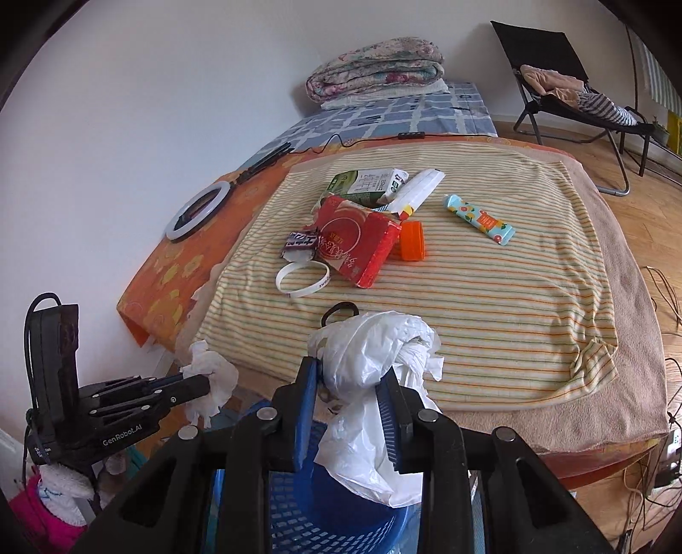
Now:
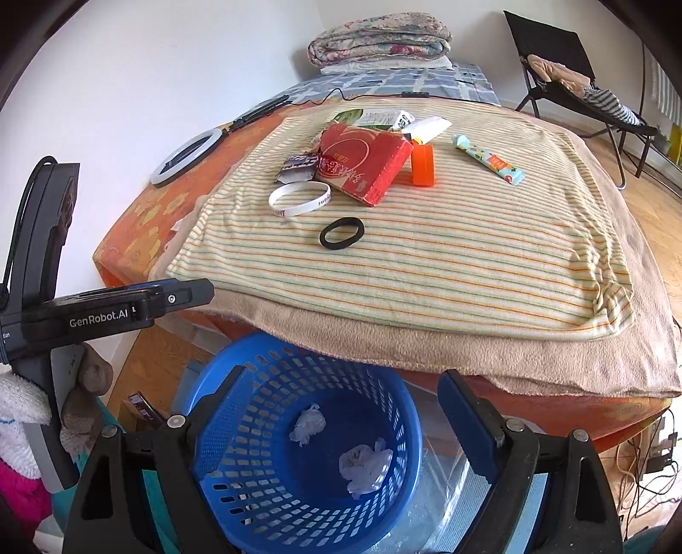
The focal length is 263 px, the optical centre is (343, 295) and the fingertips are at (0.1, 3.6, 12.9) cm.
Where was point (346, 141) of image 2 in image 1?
[340, 219]
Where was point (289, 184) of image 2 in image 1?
[292, 262]
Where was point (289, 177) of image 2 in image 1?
[292, 254]
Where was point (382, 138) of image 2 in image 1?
[371, 220]
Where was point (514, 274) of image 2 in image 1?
[492, 349]
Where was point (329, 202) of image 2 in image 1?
[328, 283]
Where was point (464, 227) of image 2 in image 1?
[448, 306]
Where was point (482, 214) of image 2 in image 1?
[467, 289]
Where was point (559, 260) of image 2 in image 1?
[540, 327]
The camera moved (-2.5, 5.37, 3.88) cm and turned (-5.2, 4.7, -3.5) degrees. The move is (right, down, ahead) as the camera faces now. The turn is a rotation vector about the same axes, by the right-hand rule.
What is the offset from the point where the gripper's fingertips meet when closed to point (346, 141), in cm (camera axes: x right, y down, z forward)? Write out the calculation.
Same point in image 1: (340, 219)
Lens distortion: too large to triangulate
Depth ≈ 25.8 cm
Right of the camera ≈ 0.4 cm
Down from the camera ≈ -17.4 cm
Offset = (right, down, depth) − fingertips = (0.4, -17.4, 25.8) − (0.1, 3.6, 12.9) = (0.3, -21.0, 12.9) cm
Would the fingertips close on that exact spot? no
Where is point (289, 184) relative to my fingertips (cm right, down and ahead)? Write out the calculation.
Same point in image 1: (292, 262)
Lens distortion: too large to triangulate
Depth ≈ 28.4 cm
Right of the camera ≈ -6.3 cm
Down from the camera ≈ -13.1 cm
Offset = (right, down, depth) − fingertips = (-6.3, -13.1, 28.4) − (0.1, 3.6, 12.9) = (-6.4, -16.7, 15.5) cm
Would the fingertips close on that exact spot? no
